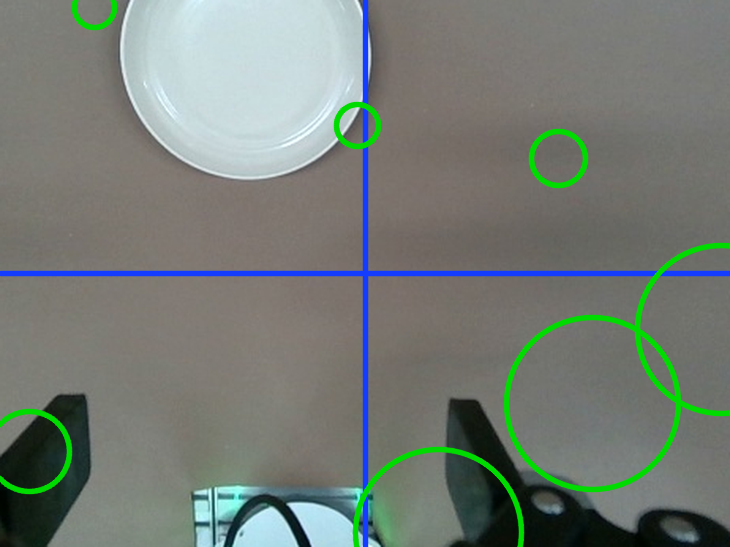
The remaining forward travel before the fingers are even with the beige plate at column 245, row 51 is thirty-six centimetres.
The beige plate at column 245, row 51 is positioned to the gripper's left.
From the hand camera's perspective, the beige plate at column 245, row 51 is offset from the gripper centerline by thirteen centimetres up.
